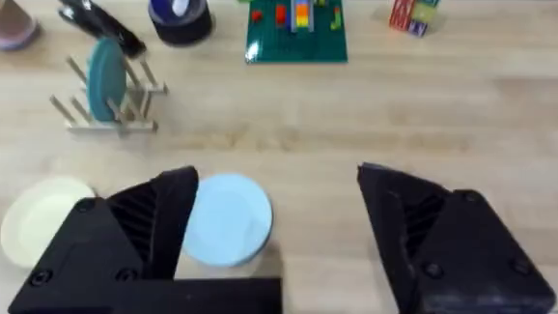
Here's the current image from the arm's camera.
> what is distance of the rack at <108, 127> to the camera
The camera is 485 millimetres from the rack at <108, 127>.
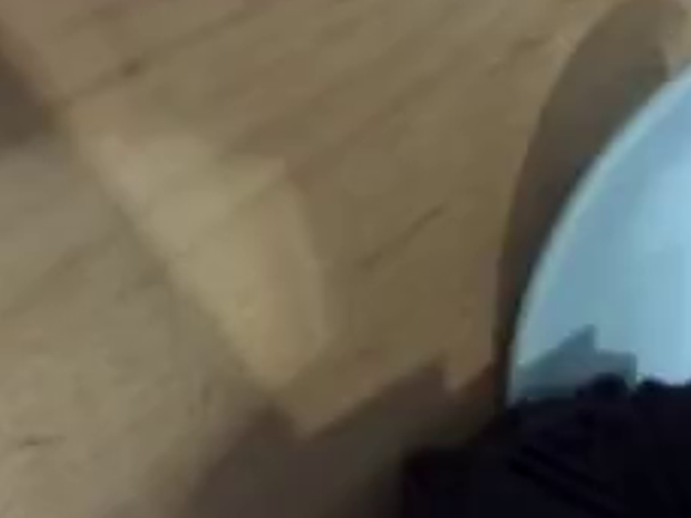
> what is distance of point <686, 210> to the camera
The camera is 190 millimetres from point <686, 210>.
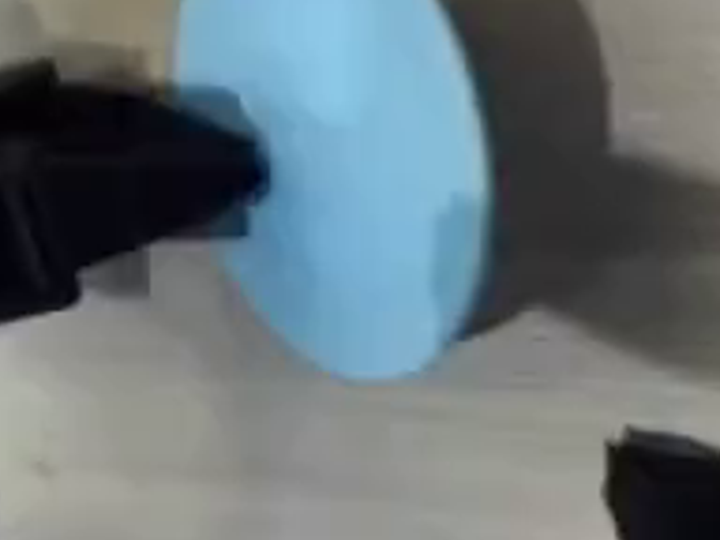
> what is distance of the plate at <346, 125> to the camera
The camera is 308 millimetres from the plate at <346, 125>.
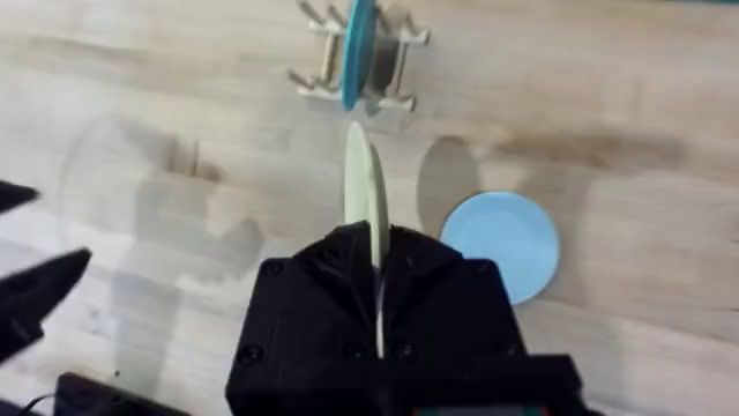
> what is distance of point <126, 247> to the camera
The camera is 536 millimetres from point <126, 247>.
